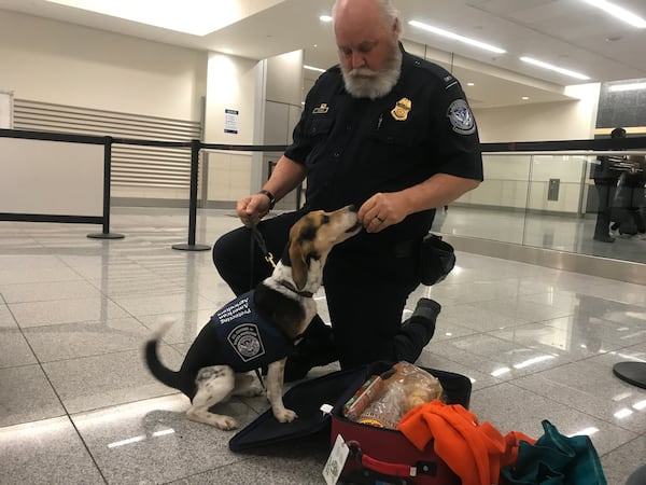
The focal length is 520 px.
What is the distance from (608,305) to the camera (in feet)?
13.1

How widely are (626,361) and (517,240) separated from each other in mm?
4011

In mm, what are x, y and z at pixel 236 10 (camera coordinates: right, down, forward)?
(-1499, -4012, 9062)

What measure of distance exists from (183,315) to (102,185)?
361cm

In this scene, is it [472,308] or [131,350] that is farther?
[472,308]

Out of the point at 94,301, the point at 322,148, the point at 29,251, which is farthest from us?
the point at 29,251

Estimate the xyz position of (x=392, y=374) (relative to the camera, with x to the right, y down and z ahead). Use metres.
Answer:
(0.23, 0.44, 1.74)

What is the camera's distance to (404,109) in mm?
1945

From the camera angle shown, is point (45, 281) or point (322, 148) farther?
point (45, 281)

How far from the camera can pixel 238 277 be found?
2.19 meters

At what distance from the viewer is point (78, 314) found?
9.72 feet

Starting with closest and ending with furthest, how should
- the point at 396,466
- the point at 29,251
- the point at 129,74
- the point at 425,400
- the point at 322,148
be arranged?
1. the point at 396,466
2. the point at 425,400
3. the point at 322,148
4. the point at 29,251
5. the point at 129,74

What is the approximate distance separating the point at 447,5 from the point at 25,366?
26.1ft

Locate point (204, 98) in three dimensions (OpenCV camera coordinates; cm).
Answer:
(-257, -311, 1133)

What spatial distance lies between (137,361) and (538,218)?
5760mm

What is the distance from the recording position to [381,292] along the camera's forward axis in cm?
207

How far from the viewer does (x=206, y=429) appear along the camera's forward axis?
1.75 metres

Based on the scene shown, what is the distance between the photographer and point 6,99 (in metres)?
9.36

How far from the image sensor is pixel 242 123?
11578 mm

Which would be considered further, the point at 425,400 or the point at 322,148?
the point at 322,148

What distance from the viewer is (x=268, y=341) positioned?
1700 millimetres

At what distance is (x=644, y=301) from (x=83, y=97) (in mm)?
9835

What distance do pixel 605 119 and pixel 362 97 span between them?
17.5 meters
